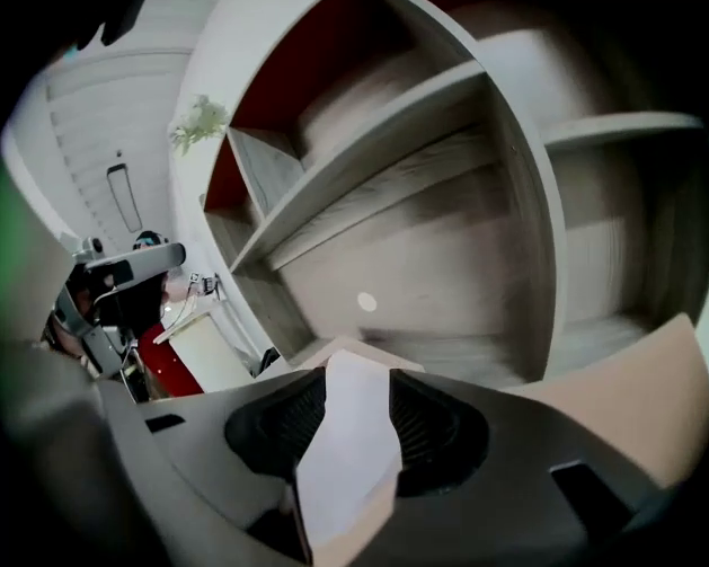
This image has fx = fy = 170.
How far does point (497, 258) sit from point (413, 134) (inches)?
Around 8.0 inches.
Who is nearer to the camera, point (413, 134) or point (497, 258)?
Point (413, 134) sits closer.
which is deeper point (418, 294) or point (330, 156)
I think point (418, 294).
